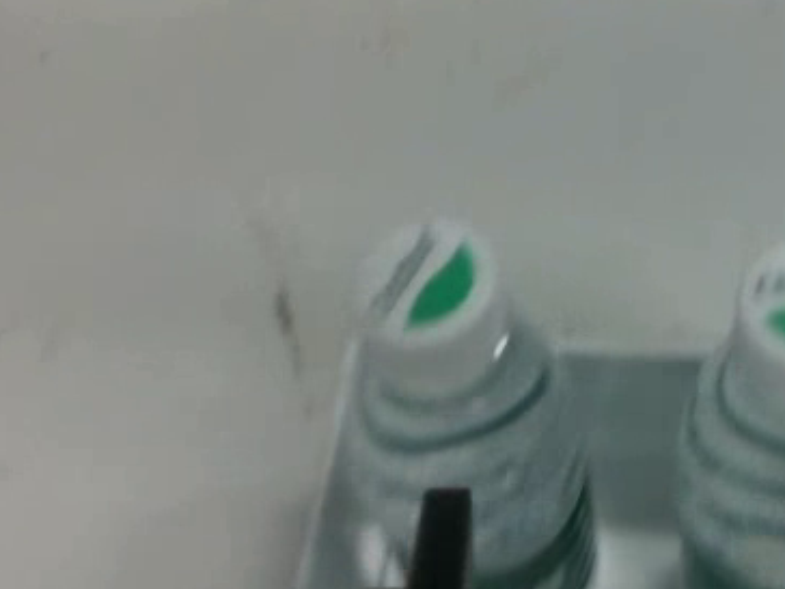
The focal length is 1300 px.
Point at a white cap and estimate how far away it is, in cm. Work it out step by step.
Location: (434, 305)
Edge pixels: (433, 221), (433, 395)
Size in pixels = 395 − 221 = 174 px
Real size ≈ 3.7 cm
Depth = focal length × real size / size in pixels = 1300 × 3.7 / 174 = 27.6 cm
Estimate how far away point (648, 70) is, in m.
0.517
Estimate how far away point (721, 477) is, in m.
0.302
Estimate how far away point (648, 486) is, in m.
0.417
